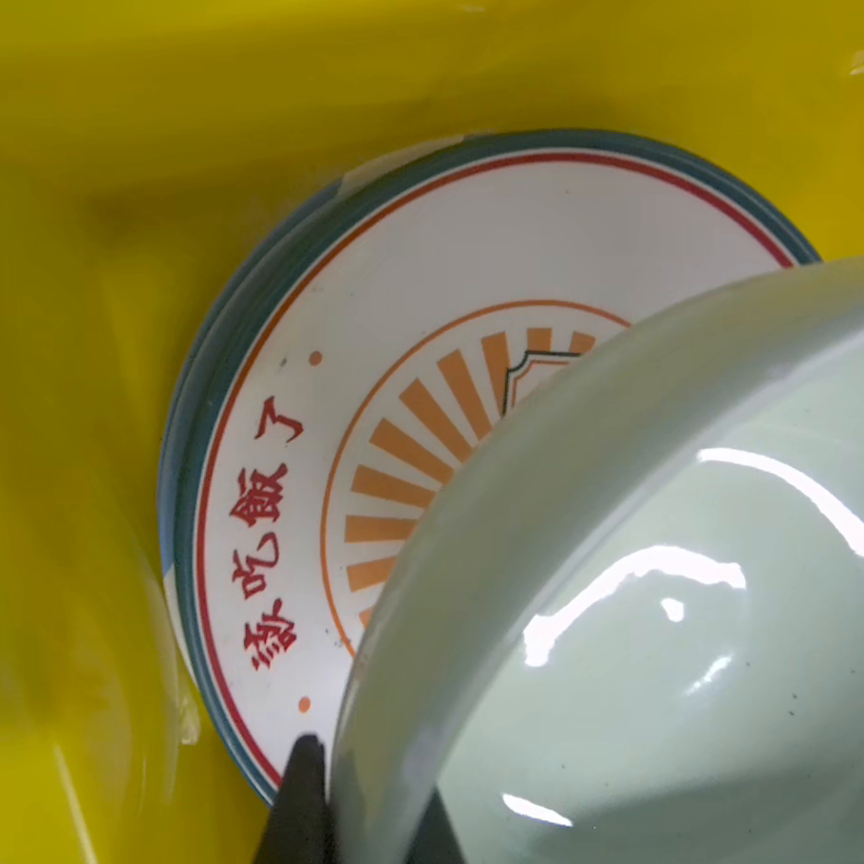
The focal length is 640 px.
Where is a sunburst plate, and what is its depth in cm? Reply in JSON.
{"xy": [431, 265], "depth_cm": 16.5}
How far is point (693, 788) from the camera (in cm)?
13.6
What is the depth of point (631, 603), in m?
0.13
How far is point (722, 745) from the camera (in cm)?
13.5
